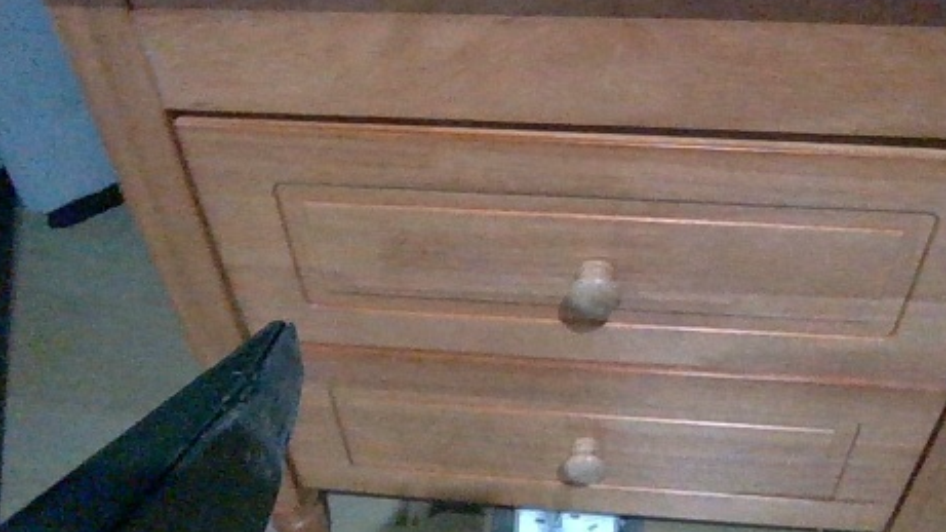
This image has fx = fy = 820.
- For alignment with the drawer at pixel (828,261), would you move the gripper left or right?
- right
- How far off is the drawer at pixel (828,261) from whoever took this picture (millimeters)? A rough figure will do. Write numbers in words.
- three hundred sixty-seven millimetres
